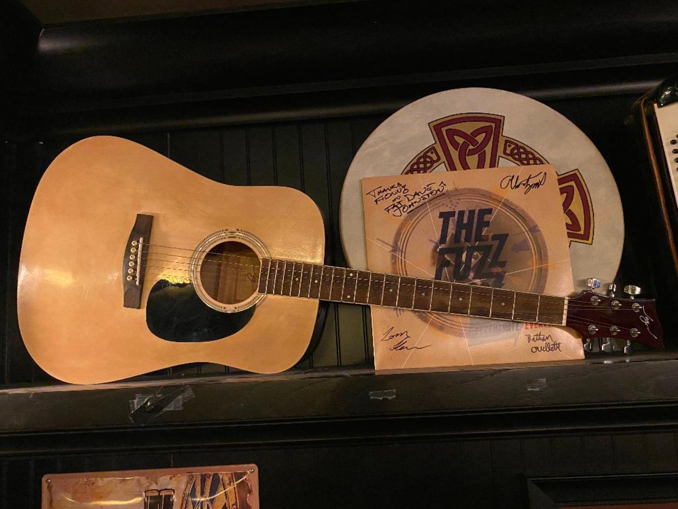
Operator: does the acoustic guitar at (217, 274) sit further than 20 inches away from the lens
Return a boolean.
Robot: True
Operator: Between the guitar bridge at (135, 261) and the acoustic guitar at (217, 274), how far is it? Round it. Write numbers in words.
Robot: Five inches
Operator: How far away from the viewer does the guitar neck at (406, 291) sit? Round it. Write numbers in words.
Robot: Forty-three inches
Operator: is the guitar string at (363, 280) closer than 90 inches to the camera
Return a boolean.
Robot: True
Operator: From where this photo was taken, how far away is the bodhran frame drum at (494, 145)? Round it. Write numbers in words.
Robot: Forty-six inches
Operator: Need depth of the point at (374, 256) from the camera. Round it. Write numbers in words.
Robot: Forty-four inches
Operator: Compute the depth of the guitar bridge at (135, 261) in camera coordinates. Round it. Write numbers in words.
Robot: Forty-four inches
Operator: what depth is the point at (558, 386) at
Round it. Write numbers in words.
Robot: Thirty-nine inches
